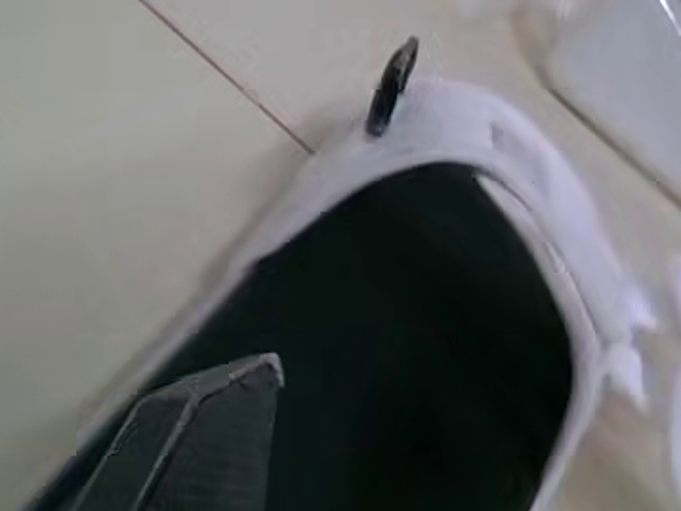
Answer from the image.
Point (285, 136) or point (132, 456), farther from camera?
Point (285, 136) lies farther out.
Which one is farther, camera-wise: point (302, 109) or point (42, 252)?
Farther: point (302, 109)
